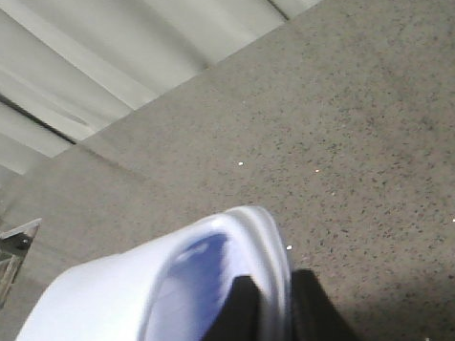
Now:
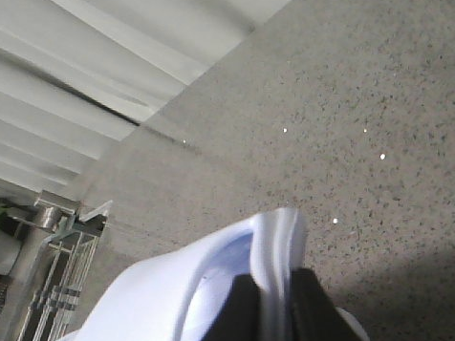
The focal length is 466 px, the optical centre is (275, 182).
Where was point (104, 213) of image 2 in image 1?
[27, 231]
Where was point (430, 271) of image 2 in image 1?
[373, 292]
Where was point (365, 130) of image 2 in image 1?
[317, 170]
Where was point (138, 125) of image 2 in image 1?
[74, 144]
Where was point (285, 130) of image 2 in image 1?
[240, 163]
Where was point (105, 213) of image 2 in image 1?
[28, 232]
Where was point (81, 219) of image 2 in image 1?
[0, 236]
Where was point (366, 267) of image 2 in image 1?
hidden
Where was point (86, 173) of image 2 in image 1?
[7, 188]
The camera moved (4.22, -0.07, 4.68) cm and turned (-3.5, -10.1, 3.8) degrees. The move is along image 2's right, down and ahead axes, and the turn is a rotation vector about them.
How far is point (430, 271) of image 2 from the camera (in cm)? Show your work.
Same point in image 1: (373, 292)
Lens distortion: small
Corrected for the turn = (373, 292) rotated by (3.5, 10.1, -3.8) degrees = (468, 258)
Disparity in x = 468 - 430 = 38 px
Pixels from centre = 468 - 275 = 193 px
Depth = (focal length * move right - pixels from centre * move ahead) / disparity = (466 * 4.22 - 193 * 4.68) / 38 = (1966.52 - 903.24) / 38 = 1063.28 / 38 = 28.0 cm
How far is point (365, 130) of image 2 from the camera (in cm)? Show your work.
Same point in image 1: (317, 170)
Lens distortion: small
Corrected for the turn = (317, 170) rotated by (3.5, 10.1, -3.8) degrees = (400, 135)
Disparity in x = 400 - 365 = 35 px
Pixels from centre = 400 - 275 = 125 px
Depth = (focal length * move right - pixels from centre * move ahead) / disparity = (466 * 4.22 - 125 * 4.68) / 35 = (1966.52 - 585) / 35 = 1381.52 / 35 = 39.5 cm
